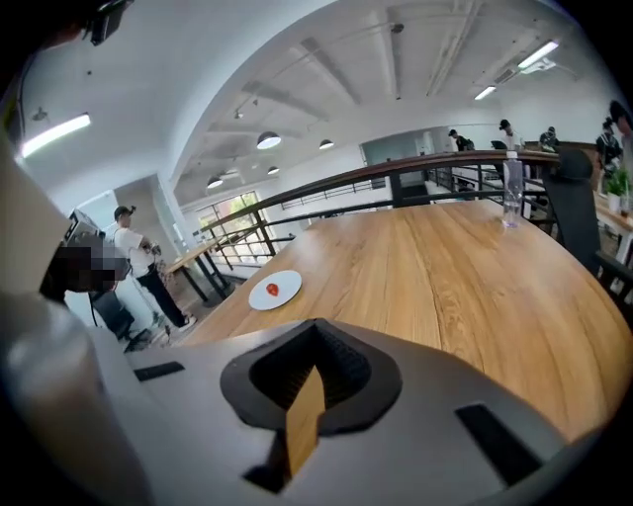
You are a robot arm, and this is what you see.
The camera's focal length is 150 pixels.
Is distance camera to pixel (237, 150) smaller than 200 cm? Yes or no? no
Is distance camera to pixel (255, 282) smaller than 90 cm? Yes or no? yes
Is distance camera to pixel (453, 286) smaller than 10 cm? Yes or no? no
Is distance camera to pixel (224, 155) smaller than 710 cm? Yes or no? yes
Is distance camera to pixel (430, 215) smaller than 22 cm? Yes or no? no
Is distance camera to pixel (335, 148) smaller than 190 cm? Yes or no? no
